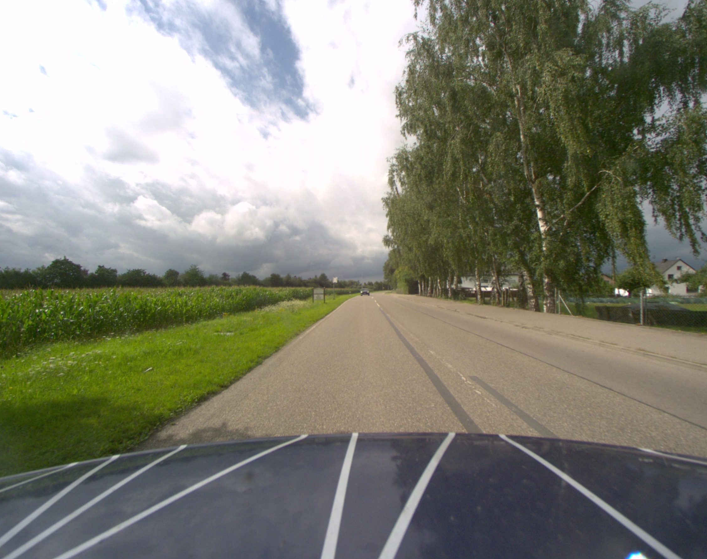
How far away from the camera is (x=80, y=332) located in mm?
9426

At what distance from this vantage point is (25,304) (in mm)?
9405

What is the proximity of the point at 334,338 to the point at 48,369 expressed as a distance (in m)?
6.55

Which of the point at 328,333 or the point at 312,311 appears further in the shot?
the point at 312,311

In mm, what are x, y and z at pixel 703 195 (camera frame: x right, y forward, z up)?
(9793, 8014, 2329)

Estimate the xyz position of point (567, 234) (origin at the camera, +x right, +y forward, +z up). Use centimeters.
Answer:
(852, 1135, 176)

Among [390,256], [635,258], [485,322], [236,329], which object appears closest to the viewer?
[635,258]

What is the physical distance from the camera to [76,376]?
4995 mm

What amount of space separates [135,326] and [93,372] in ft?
23.7

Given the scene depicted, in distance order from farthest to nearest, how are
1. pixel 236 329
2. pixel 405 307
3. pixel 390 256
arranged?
pixel 390 256
pixel 405 307
pixel 236 329

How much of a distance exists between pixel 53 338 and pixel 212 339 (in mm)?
4750

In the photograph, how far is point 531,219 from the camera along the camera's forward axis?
1358 centimetres

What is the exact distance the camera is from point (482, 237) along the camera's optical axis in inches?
605

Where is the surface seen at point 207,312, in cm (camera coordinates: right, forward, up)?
(-797, 1562, -182)

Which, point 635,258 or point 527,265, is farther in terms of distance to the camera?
point 527,265

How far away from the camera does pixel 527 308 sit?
1448 cm

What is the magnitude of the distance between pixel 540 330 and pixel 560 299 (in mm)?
3730

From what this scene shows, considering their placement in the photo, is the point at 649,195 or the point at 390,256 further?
the point at 390,256

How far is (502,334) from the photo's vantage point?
9194 mm

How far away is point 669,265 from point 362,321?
78357 millimetres

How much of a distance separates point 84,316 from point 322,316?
30.7ft

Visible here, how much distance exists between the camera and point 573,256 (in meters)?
11.2

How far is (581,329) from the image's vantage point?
9.12 metres
